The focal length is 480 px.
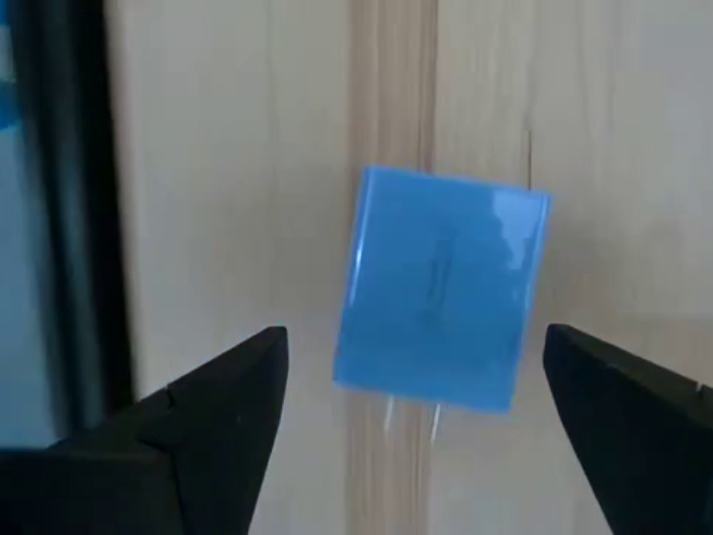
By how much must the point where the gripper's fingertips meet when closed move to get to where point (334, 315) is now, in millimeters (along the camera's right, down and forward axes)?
(-22, -3, 40)

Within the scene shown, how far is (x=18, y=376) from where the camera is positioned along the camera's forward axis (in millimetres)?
168

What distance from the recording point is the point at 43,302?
161mm

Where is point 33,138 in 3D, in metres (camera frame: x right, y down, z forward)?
(-0.099, -0.039, 0.151)

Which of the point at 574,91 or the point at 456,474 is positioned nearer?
the point at 574,91

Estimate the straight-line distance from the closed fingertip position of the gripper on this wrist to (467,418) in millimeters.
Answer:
51

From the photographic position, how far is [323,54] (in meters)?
0.137

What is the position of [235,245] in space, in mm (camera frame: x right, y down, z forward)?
(-37, -7, 151)

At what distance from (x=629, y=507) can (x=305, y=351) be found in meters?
0.097

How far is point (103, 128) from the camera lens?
150 mm

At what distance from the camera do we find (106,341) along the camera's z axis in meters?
0.161

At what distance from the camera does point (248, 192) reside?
0.148m

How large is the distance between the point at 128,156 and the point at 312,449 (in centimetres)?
10.8

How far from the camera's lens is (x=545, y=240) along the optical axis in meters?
0.135

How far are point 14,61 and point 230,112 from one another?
0.067 metres

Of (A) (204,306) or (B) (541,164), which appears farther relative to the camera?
(A) (204,306)

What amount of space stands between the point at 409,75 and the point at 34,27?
110 millimetres

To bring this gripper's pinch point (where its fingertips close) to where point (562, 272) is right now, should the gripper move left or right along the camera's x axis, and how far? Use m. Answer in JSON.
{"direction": "right", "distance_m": 0.044}

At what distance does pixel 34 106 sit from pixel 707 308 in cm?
20.8

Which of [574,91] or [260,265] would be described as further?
[260,265]

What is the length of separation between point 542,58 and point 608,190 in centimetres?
4.1

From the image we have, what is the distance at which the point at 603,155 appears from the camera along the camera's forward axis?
0.130m

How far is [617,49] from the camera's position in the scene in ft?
0.412

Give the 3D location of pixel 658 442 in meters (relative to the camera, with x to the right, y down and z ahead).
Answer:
(0.044, 0.026, 0.068)

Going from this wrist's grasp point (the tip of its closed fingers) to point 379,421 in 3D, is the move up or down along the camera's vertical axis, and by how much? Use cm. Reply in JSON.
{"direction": "down", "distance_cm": 3.0}
